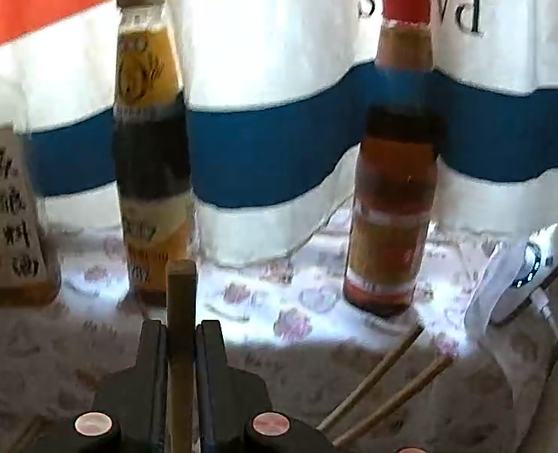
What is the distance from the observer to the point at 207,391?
3.58 inches

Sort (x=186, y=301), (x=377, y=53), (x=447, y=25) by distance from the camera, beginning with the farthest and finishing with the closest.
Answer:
(x=377, y=53)
(x=447, y=25)
(x=186, y=301)

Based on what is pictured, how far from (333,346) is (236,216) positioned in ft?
0.432

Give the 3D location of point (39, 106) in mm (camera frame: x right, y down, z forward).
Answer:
(-182, -94, 314)

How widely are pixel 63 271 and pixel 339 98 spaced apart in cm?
29.3

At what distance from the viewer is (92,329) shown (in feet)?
1.121

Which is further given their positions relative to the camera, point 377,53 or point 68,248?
point 68,248

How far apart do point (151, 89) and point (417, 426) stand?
1.141 feet

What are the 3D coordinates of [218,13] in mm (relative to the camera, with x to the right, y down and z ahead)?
(-28, -114, 228)

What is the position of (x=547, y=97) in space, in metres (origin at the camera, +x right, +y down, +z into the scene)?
(0.197, -0.087, 0.283)

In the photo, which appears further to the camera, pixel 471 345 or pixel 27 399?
pixel 27 399

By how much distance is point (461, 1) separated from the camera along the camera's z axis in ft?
0.823

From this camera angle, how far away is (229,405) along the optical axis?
0.086 m

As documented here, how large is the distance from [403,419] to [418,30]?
314 millimetres

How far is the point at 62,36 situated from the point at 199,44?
4.92 inches

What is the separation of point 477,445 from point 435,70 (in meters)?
0.352

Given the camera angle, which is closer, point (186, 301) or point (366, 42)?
point (186, 301)

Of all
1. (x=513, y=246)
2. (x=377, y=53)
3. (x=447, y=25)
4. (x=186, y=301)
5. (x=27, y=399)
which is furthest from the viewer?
(x=27, y=399)

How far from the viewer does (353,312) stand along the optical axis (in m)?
0.371

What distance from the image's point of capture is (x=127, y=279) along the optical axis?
15.72 inches

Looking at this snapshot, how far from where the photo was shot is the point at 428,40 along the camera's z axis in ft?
0.938

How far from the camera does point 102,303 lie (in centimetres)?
36.7

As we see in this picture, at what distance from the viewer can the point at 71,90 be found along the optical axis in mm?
311
